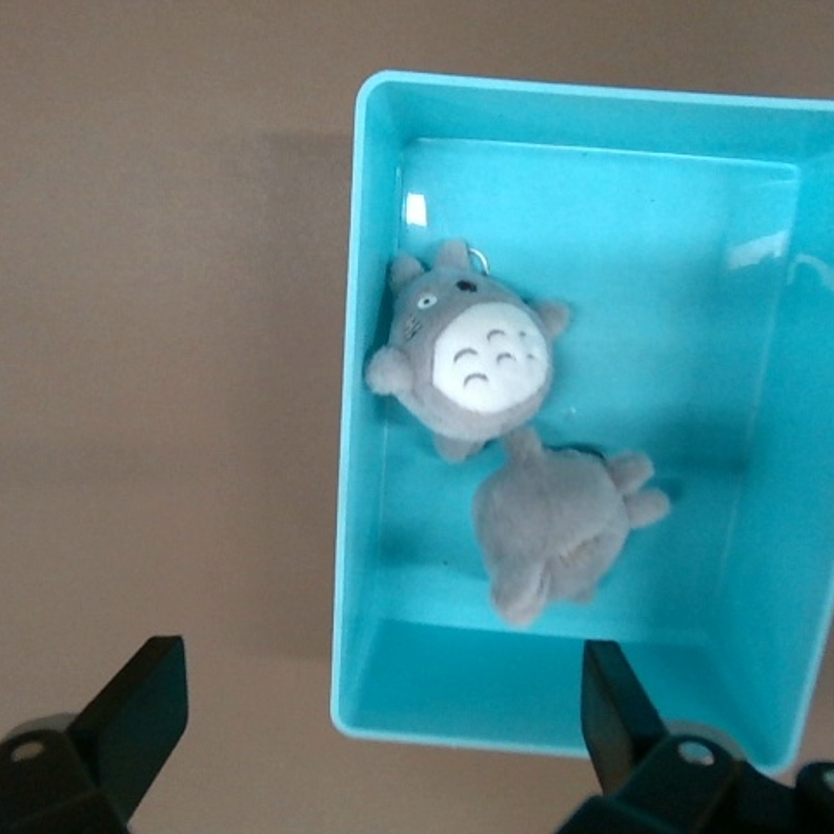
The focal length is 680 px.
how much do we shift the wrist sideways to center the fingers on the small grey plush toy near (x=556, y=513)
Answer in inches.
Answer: Right 3.1 in
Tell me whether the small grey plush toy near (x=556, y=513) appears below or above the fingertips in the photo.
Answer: Above
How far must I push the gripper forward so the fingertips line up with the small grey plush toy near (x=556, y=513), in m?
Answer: 0.191 m
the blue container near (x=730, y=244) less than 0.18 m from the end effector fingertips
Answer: No
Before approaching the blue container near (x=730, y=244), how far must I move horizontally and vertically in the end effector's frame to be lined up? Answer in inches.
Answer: Right 7.1 in; up 5.7 in
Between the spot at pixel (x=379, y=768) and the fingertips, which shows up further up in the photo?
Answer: The fingertips
